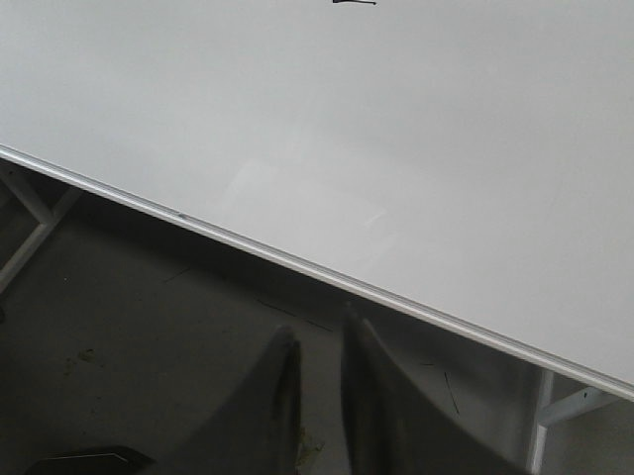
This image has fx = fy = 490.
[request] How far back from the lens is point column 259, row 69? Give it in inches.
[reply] ~17.7 inches
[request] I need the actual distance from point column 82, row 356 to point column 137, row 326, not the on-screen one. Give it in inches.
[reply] ~5.3 inches
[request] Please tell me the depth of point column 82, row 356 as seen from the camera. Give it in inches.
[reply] ~45.1 inches
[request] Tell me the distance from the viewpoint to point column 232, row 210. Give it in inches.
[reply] ~20.7 inches
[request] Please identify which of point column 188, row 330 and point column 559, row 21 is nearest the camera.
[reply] point column 559, row 21
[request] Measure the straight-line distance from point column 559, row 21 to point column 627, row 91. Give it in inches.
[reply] ~2.9 inches
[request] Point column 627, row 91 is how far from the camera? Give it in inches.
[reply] ~14.3 inches
